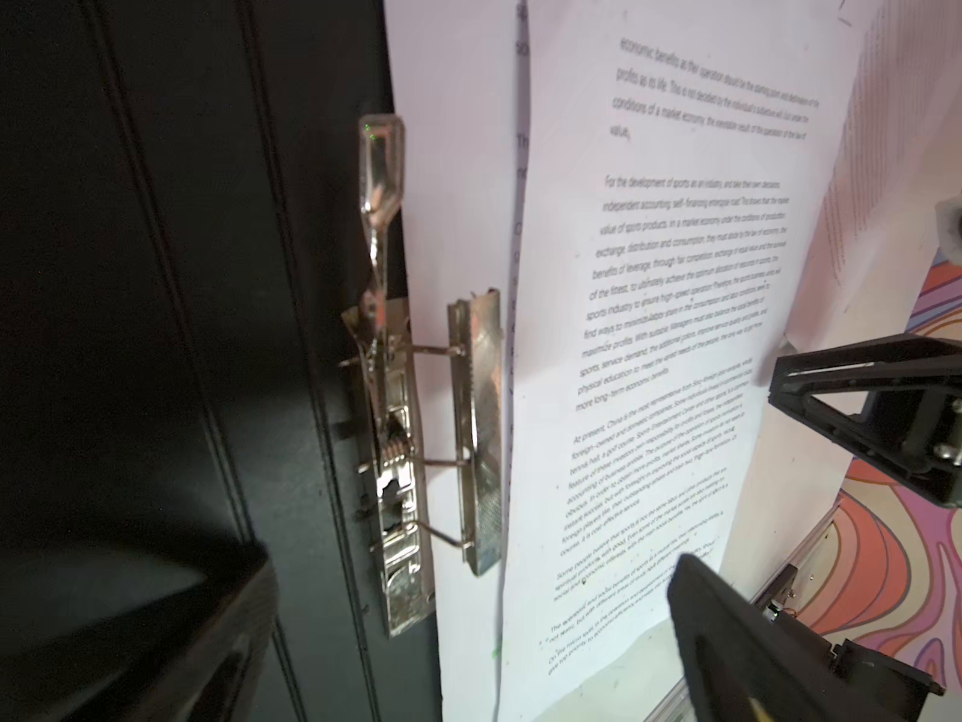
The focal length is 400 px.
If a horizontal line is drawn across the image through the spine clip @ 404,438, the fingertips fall below it.
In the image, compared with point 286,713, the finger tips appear higher.
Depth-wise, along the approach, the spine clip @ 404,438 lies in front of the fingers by 2 centimeters.
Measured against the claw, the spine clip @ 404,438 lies left.
